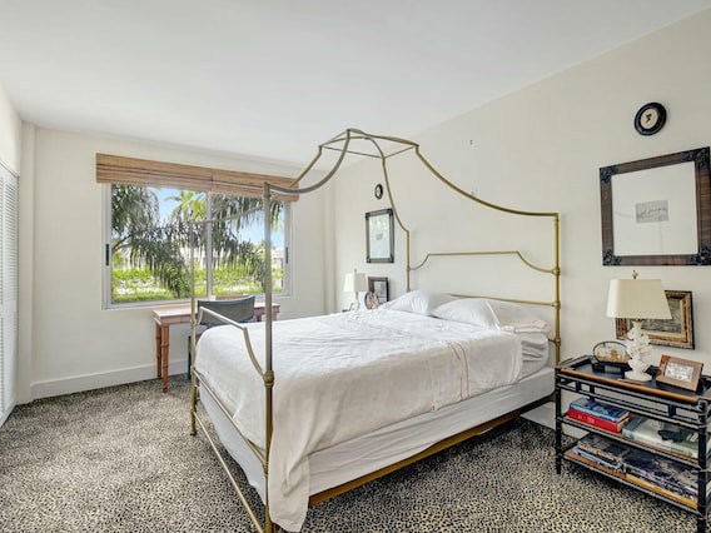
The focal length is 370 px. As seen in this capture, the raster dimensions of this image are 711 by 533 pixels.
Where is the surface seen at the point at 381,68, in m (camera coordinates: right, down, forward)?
(0.18, -1.38, 2.57)

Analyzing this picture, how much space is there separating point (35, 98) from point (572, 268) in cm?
430

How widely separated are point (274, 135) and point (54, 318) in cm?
278

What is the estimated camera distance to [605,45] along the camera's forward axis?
92.0 inches

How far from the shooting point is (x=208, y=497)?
198cm

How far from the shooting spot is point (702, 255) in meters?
2.01

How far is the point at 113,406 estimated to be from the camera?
329 centimetres

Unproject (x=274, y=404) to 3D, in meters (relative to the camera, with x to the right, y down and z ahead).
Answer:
(-0.33, 0.58, 1.54)

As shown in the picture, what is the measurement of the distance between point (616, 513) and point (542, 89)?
8.96 feet

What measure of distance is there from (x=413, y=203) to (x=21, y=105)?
353 centimetres

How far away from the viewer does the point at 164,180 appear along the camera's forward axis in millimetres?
4074

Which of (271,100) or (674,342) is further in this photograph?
(271,100)

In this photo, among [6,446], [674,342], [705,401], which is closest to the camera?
[705,401]

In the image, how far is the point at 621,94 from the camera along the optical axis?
2.35 meters

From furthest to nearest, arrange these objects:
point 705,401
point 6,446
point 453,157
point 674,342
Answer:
point 453,157, point 6,446, point 674,342, point 705,401

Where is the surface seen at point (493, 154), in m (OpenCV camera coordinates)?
(1.18, -0.95, 3.12)

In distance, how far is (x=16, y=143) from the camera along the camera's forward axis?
3208mm

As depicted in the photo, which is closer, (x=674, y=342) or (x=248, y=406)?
(x=248, y=406)

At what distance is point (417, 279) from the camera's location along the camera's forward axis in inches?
154

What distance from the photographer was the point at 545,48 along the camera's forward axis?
2358mm

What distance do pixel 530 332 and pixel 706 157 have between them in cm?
140

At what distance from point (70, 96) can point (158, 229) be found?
1550mm
